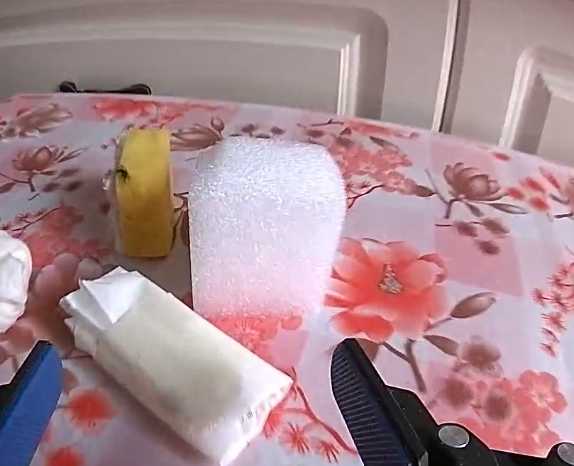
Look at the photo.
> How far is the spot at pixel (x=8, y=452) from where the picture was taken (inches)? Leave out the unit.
2.6
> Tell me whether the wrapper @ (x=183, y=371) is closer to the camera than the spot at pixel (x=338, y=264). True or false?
True
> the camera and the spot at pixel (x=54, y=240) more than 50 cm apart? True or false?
False
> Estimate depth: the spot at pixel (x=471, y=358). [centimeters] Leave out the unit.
18.9
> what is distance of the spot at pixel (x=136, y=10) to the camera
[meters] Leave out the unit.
0.388
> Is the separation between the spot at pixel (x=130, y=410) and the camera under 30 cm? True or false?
True
